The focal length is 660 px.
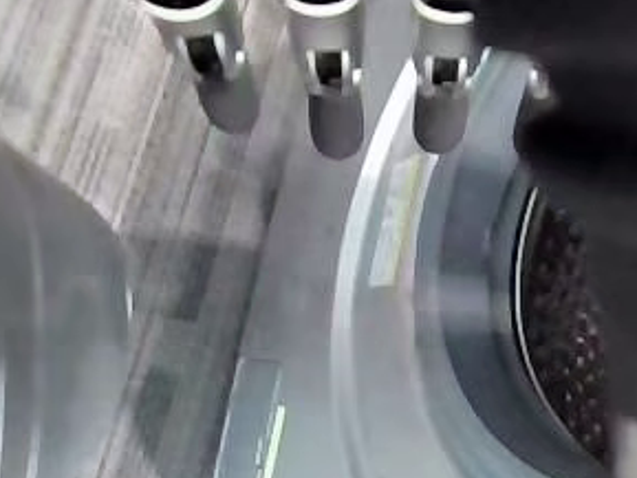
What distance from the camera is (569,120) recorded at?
5.4cm

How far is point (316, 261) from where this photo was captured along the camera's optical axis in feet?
1.797

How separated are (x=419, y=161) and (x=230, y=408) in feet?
0.968

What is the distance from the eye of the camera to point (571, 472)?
288 mm

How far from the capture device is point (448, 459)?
1.160 feet

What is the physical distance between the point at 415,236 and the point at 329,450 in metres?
0.156

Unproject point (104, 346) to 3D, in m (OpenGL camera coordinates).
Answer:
(-0.047, -0.024, -0.157)

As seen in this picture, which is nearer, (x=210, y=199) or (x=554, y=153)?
(x=554, y=153)

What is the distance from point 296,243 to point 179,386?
17.7 centimetres

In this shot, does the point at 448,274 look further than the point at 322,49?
Yes

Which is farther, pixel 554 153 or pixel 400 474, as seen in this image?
pixel 400 474

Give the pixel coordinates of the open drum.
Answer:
(563, 307)

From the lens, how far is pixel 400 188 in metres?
0.480

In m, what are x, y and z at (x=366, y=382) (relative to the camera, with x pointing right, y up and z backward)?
(0.034, -0.095, -0.443)

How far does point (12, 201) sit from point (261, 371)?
46.1cm

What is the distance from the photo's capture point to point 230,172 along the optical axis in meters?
0.674

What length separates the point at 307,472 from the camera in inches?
18.41

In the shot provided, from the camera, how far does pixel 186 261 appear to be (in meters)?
0.649
